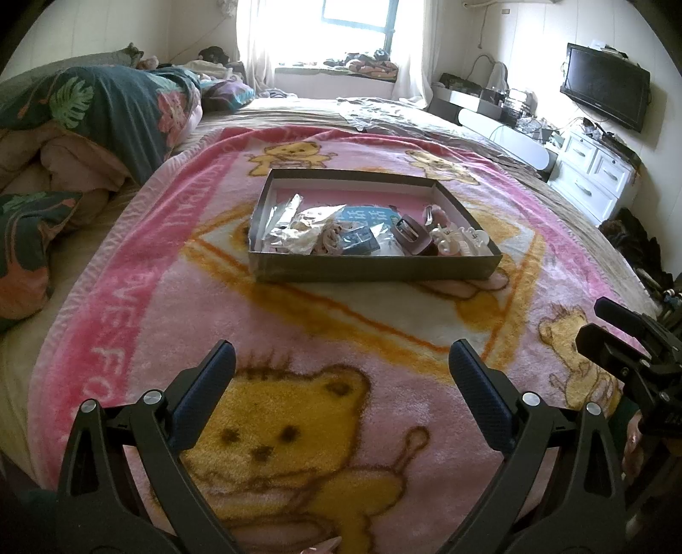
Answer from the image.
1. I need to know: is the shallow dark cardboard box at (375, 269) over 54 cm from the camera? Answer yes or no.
no
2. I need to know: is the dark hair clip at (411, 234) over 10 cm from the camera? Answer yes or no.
yes
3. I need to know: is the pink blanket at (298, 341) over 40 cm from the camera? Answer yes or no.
no
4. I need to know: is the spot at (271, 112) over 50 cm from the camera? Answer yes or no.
yes
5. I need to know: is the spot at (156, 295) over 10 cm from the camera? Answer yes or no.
yes
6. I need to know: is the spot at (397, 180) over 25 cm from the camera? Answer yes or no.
yes
